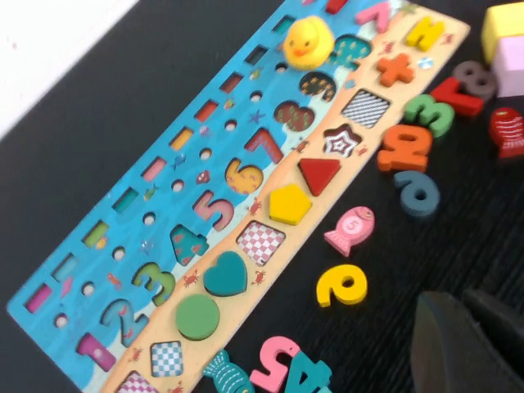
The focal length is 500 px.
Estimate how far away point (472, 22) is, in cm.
47.3
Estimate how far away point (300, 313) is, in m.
0.373
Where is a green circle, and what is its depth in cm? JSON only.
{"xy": [197, 316], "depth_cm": 38.7}
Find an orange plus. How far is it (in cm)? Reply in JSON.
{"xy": [395, 69], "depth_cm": 45.7}
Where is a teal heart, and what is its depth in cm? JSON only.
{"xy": [225, 274], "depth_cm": 39.9}
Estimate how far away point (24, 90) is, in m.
0.536
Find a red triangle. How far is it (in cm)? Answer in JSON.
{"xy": [319, 173], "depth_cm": 42.2}
